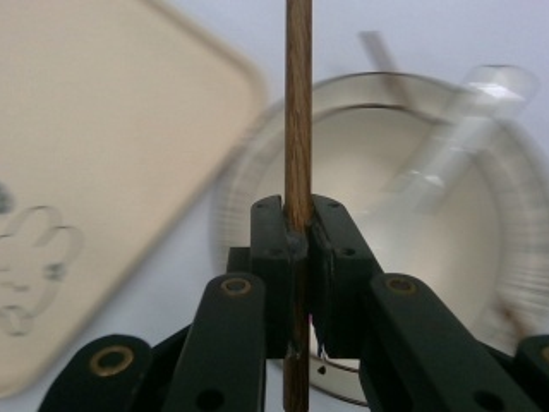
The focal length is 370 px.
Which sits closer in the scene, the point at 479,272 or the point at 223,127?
the point at 479,272

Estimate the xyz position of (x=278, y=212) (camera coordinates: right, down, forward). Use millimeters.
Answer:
(1, 2, 104)

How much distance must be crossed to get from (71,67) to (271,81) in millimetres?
151

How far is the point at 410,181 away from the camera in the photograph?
0.761 feet

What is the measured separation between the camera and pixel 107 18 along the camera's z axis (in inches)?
11.03

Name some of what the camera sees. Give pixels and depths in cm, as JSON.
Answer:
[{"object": "wooden stick", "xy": [295, 103], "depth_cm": 9.6}]

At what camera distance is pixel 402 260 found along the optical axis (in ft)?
0.730

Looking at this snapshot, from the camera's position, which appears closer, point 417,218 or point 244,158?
point 417,218

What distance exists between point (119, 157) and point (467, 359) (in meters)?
0.249

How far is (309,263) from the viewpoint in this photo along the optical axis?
8.9 cm

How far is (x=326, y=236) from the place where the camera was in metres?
0.086

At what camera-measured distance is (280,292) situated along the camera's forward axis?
0.078 metres

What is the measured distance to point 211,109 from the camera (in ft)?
0.846

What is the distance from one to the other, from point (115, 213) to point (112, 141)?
5.2cm

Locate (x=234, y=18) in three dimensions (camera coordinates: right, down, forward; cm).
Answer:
(-3.0, -14.0, 27.7)

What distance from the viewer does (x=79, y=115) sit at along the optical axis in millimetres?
264

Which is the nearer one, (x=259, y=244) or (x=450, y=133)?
(x=259, y=244)

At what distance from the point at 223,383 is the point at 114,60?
0.924 ft
